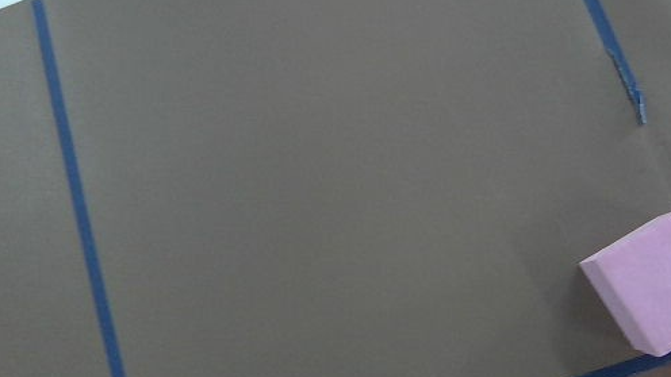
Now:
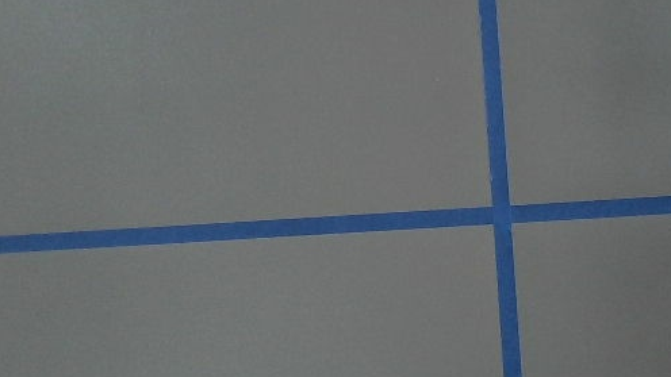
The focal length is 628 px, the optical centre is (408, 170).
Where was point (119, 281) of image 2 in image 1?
out of view
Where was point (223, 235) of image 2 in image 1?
out of view
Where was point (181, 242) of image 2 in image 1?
out of view
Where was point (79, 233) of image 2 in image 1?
out of view
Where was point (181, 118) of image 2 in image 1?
out of view
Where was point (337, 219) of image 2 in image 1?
out of view
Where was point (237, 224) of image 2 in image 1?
out of view
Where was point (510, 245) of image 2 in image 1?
out of view
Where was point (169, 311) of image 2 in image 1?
out of view
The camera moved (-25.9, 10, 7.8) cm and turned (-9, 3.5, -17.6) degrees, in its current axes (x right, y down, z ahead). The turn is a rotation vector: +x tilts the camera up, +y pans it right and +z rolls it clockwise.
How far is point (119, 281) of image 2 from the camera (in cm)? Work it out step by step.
In image 1: out of view, so can't triangulate
Depth ≈ 35.9 cm
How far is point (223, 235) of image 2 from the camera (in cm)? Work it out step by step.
In image 1: out of view, so can't triangulate
Depth ≈ 35.8 cm
